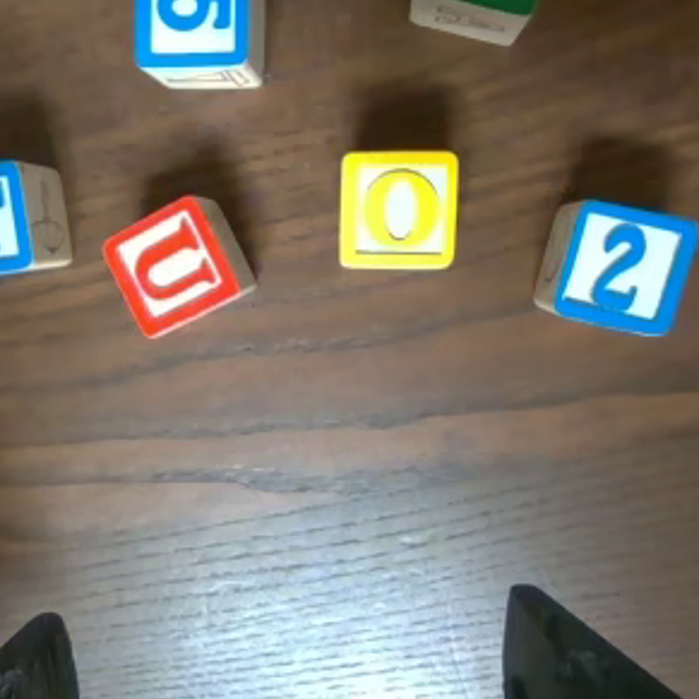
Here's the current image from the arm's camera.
Suppose the yellow block located at (399,183) gets towed away from the red-lettered cube located at (174,255). Which side of the yellow block located at (399,183) is at the front, right or left? Right
Tap the red-lettered cube located at (174,255) on its right side, camera view. Does the red-lettered cube located at (174,255) end up closer or farther, relative to the yellow block located at (399,183)? Farther
